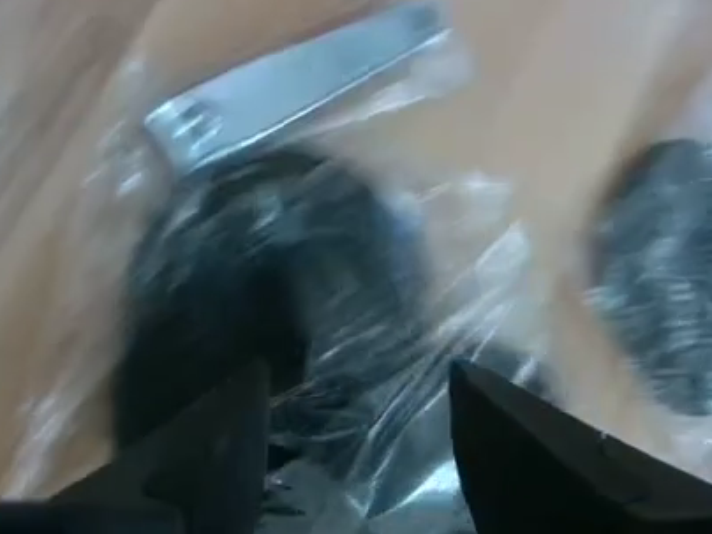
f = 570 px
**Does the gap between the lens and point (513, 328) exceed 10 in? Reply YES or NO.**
NO.

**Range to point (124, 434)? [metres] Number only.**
0.121

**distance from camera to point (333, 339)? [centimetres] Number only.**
13.3

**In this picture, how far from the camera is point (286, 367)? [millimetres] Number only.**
128

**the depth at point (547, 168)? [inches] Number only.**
6.8

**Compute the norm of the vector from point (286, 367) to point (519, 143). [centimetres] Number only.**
9.4

